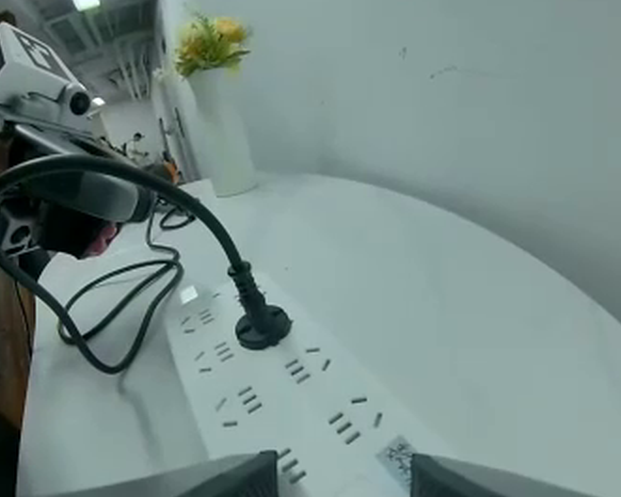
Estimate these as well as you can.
Looking at this photo, is the spot at pixel (236,324) farther from the camera than the spot at pixel (548,213)? Reply YES or NO.
Answer:
NO
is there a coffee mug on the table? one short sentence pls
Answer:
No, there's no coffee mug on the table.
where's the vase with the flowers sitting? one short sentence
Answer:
The vase is on the white table, next to the wall.
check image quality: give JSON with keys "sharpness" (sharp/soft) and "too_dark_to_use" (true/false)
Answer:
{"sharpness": "soft", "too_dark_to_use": false}
How far back from the lens is the white power strip at (283,403)?
Answer:
12.8 cm
Need depth of the black plug at (260,328) from the camera.
Answer:
16.3 cm
